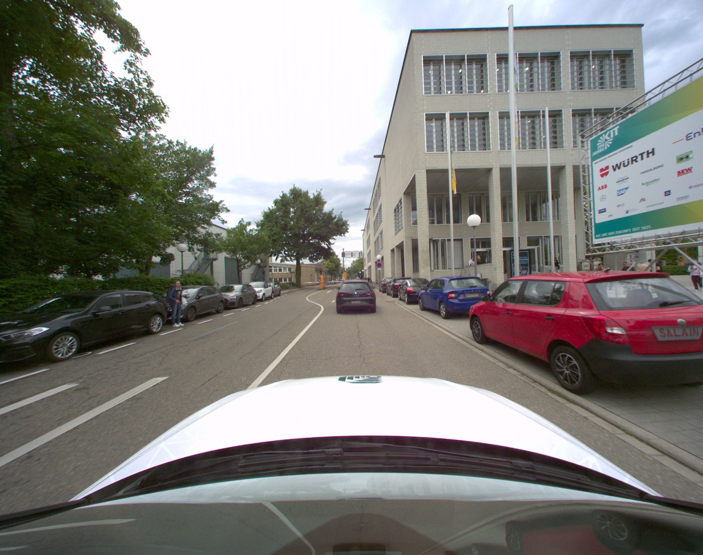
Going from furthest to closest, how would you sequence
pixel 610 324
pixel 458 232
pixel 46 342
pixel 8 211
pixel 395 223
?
pixel 395 223
pixel 458 232
pixel 8 211
pixel 46 342
pixel 610 324

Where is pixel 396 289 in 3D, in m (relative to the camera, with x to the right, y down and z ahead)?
(2.87, 0.95, 18.68)

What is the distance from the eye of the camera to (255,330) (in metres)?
8.09

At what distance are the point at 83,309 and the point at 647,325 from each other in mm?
11948

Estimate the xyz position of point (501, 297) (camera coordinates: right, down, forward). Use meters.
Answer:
(2.91, 0.42, 5.27)

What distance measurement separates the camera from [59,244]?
38.8 feet

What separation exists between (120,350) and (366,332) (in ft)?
20.0

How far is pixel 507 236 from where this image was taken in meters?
24.6

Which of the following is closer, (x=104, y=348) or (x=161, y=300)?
(x=104, y=348)

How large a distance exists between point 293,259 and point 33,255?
3494cm

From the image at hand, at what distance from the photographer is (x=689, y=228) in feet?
17.9

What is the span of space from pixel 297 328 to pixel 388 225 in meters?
28.6

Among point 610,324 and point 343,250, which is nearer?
point 610,324

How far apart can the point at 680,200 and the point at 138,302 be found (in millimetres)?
14232

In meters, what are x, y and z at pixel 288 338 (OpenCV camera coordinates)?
(-1.77, 1.60, 6.82)

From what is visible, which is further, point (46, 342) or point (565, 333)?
point (46, 342)

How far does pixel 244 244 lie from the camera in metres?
27.6

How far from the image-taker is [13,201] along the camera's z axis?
780 cm

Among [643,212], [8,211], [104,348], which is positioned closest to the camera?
[643,212]

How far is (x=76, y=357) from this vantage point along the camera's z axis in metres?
5.96

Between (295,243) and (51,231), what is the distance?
38.7 meters

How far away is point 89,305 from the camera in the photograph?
756 cm

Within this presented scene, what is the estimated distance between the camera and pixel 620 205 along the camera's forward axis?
6.79 metres
